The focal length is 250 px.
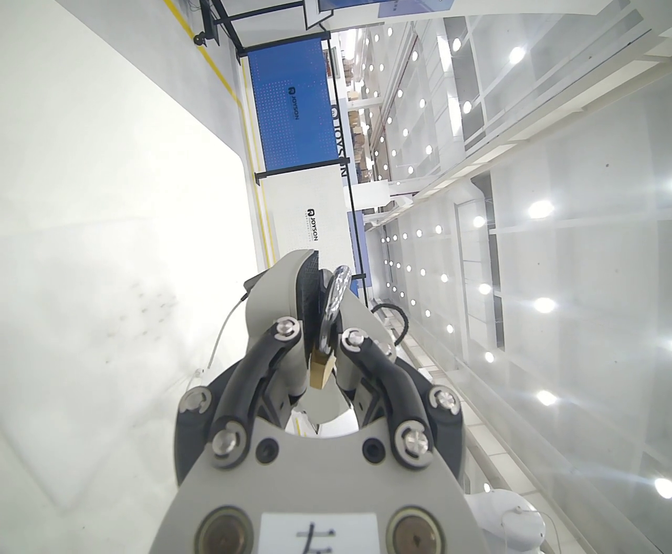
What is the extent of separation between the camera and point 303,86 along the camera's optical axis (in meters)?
2.960

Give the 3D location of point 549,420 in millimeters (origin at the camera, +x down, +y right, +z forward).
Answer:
(2986, 4660, 4867)

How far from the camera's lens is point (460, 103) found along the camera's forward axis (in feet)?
19.474

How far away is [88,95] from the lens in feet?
0.727

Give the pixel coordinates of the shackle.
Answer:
(333, 300)

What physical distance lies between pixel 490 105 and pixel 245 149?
561.9 cm

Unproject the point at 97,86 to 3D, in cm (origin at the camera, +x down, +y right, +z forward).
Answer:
(-19.6, -23.5, 23.2)

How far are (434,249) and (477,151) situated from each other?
2.930m

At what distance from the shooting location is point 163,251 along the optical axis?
0.322 meters

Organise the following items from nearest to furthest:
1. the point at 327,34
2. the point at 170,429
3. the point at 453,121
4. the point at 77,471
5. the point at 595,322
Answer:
the point at 77,471 → the point at 170,429 → the point at 327,34 → the point at 595,322 → the point at 453,121

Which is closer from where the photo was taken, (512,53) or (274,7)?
(274,7)

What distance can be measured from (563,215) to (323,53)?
16.468 feet

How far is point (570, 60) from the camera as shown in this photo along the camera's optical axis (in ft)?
11.939

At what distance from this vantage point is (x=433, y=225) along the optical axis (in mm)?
7635

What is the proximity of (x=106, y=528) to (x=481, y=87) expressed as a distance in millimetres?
7650

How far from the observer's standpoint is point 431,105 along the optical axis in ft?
20.925

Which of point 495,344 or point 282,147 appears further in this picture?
point 495,344

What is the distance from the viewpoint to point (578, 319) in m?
4.305
